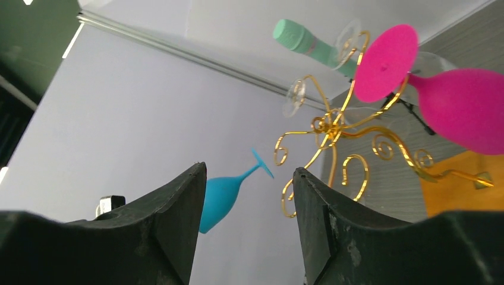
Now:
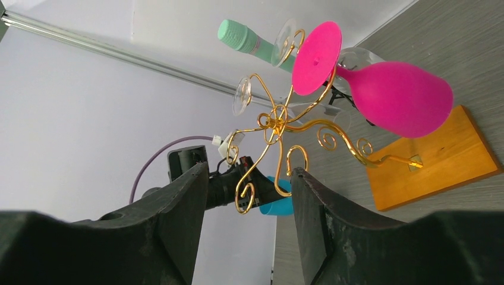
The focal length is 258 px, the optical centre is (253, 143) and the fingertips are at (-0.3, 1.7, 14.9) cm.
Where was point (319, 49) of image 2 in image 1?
[388, 54]
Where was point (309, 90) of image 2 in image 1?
[374, 97]
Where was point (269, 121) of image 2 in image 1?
[323, 125]
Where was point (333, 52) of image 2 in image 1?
[406, 58]
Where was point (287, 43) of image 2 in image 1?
[349, 45]
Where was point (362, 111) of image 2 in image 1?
[429, 121]
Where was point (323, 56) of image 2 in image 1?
[392, 61]
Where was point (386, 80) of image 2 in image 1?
[461, 89]
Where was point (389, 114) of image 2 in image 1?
[462, 127]
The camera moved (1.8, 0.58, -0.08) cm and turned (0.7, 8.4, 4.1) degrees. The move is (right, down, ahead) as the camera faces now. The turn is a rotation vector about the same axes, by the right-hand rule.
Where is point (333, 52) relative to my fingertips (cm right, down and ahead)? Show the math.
Same point in image 1: (406, 58)
Lens distortion: small
Corrected for the turn = (406, 58) rotated by (-0.7, -8.4, -4.1) degrees = (353, 59)
Shift in x = 353 − 333 = 20 px
Pixels from centre = 353 − 253 = 100 px
Depth = (focal length × move right − pixels from centre × move ahead) / shift = (258 × 1.8 − 100 × (-0.08)) / 20 = (464.4 − (-8)) / 20 = 472.4 / 20 = 23.6 cm
Right of the camera = (x − centre x) × depth / focal length = (333 − 253) × 23.6 / 258 = 7.3 cm
Down from the camera = (y − centre y) × depth / focal length = (52 − 143) × 23.6 / 258 = -8.3 cm
From the fingertips = (right, down, depth) − fingertips = (7.3, -8.3, 23.6) − (-0.3, 1.7, 14.9) = (7.6, -10.0, 8.7) cm
Between the fingers? no
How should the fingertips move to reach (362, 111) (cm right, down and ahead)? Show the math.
Same point in image 1: (429, 121)
Lens distortion: small, but the point shifts too little to triangulate reliably
Depth ≈ 29.6 cm
Right of the camera = (x − centre x) × depth / focal length = (362 − 253) × 29.6 / 258 = 12.5 cm
Down from the camera = (y − centre y) × depth / focal length = (111 − 143) × 29.6 / 258 = -3.7 cm
From the fingertips = (right, down, depth) − fingertips = (12.5, -3.7, 29.6) − (-0.3, 1.7, 14.9) = (12.8, -5.4, 14.7) cm
Between the fingers? no
